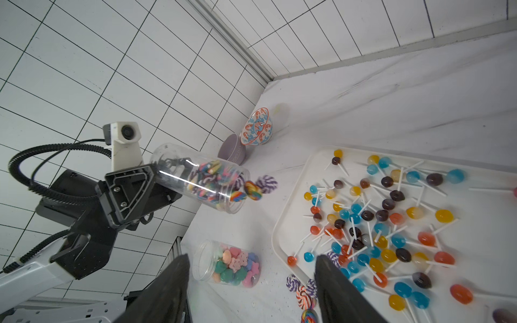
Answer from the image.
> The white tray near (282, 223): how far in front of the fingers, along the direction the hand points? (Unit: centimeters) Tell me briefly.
Estimated 21.8 cm.
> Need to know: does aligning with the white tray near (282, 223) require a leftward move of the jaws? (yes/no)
No.
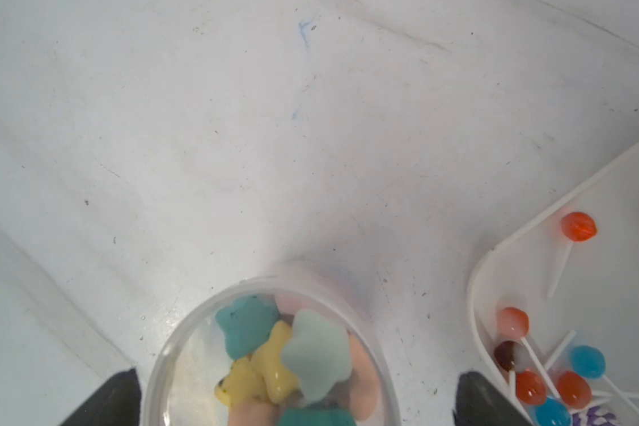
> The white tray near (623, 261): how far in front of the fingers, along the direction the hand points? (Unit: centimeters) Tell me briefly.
Estimated 9.5 cm.
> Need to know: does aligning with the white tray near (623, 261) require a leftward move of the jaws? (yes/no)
No.
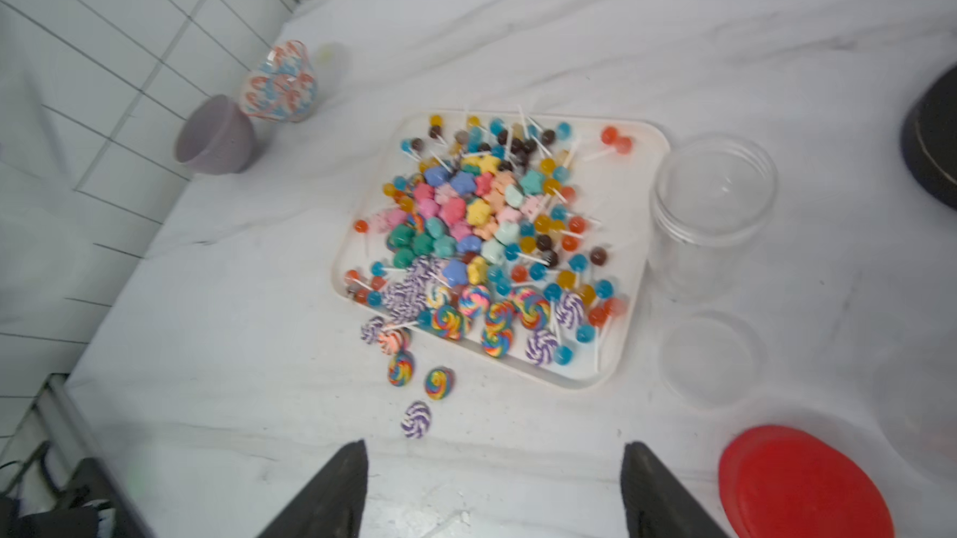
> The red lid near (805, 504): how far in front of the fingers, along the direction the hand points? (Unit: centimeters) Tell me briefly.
Estimated 5.2 cm.
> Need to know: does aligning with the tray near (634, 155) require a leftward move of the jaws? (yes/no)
No.
